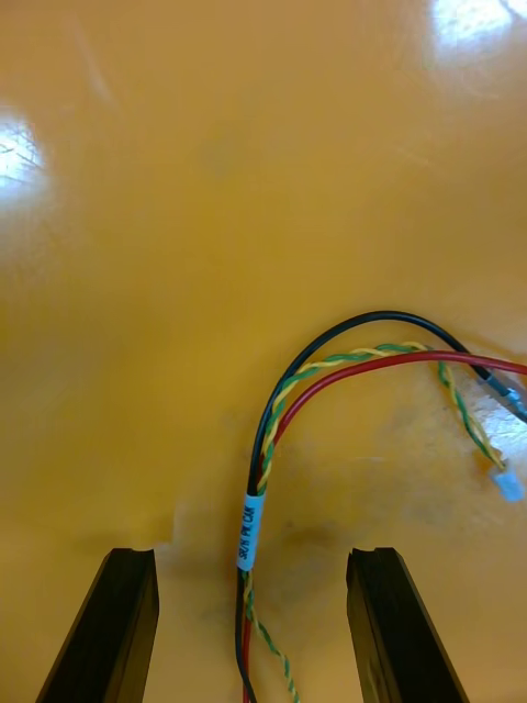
The range from the camera to pixel [198, 660] is 12.7 cm.
The 3D distance between pixel [198, 660] and pixel [190, 35] comes to 15.5 cm.
Comparing pixel [24, 625] and pixel [190, 35], the smaller distance from the camera belongs to pixel [190, 35].
From where the picture was taken, pixel [482, 674] is about 13.6 cm away.
The z-distance from the camera to pixel [251, 100] is 7.7 cm.
Relative to the camera, pixel [494, 145] sits at a depth of 8.1 cm.
The z-distance from the camera to pixel [100, 249] is 8.4 cm.
